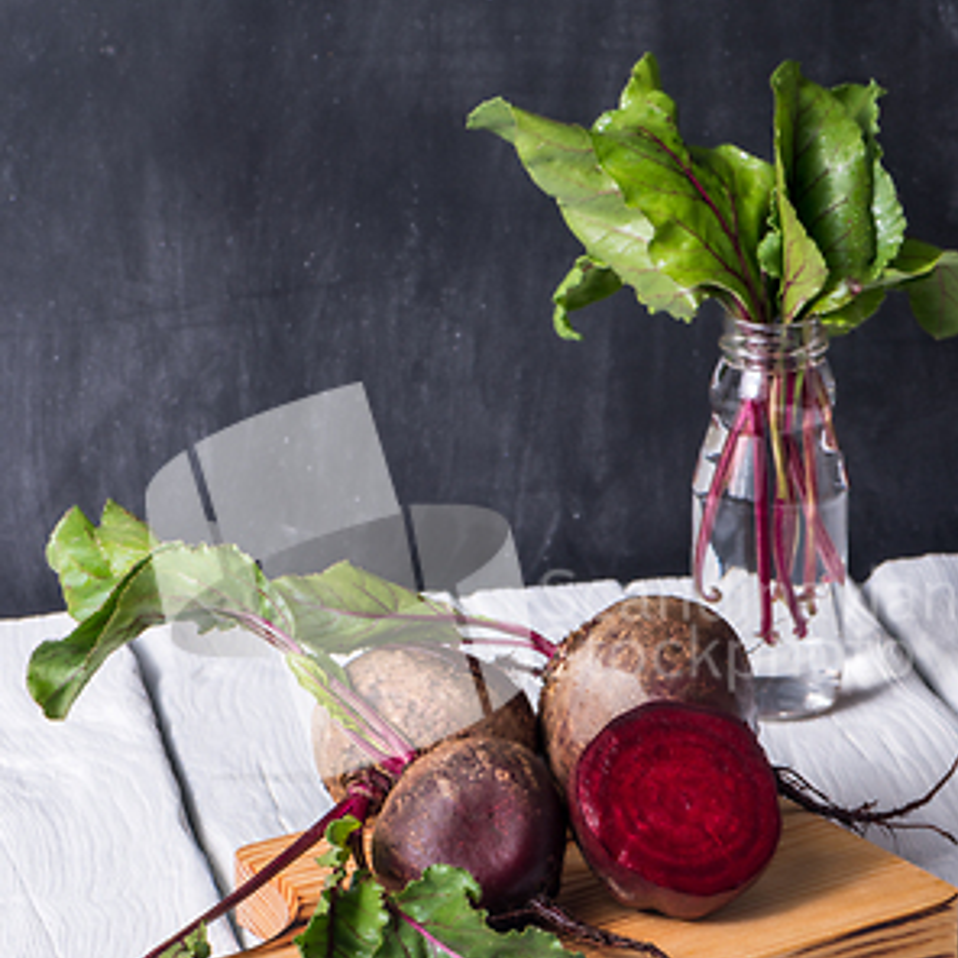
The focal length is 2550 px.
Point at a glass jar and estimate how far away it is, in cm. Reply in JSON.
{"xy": [775, 512], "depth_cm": 104.6}
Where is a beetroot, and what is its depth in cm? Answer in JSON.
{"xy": [419, 707], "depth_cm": 88.6}
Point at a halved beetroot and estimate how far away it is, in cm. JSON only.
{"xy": [674, 807], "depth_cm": 84.6}
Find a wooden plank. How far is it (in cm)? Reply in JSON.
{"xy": [749, 943], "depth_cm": 84.9}
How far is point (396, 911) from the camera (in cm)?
80.9
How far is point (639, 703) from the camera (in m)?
0.880
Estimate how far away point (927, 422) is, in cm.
132.9
